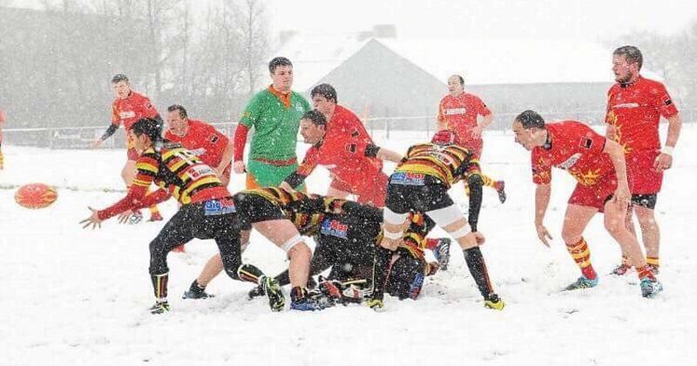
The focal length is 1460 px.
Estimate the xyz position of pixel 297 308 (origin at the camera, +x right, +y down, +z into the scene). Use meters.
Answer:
(-0.39, 0.97, 11.31)

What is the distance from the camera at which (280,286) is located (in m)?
12.8

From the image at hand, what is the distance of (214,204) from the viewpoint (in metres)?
11.5

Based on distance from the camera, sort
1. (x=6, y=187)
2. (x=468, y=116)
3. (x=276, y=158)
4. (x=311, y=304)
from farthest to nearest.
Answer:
(x=6, y=187), (x=468, y=116), (x=276, y=158), (x=311, y=304)

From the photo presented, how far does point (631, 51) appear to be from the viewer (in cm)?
1303

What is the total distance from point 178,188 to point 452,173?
2.21 meters

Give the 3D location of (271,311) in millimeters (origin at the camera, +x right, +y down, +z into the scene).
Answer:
(-617, 1029, 11687)

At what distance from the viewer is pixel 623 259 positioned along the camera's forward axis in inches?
539

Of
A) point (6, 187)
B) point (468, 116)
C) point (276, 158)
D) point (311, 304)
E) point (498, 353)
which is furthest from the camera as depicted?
point (6, 187)

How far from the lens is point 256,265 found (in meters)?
15.9

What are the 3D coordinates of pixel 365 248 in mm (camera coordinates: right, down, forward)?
(146, 564, 12516)

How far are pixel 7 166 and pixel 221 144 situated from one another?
29457 mm

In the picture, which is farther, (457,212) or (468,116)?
(468,116)

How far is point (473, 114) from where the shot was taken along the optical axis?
68.8 feet

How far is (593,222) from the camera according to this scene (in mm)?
19750

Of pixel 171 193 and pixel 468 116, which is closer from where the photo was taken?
pixel 171 193

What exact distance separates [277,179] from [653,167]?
13.8ft

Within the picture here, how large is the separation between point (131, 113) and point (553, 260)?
7856 millimetres

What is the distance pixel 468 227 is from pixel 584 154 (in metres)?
1.19

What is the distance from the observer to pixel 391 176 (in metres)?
11.8

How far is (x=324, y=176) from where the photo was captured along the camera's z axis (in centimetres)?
3628

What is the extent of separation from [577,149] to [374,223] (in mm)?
1992

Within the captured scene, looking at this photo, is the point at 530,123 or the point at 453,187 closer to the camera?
the point at 530,123
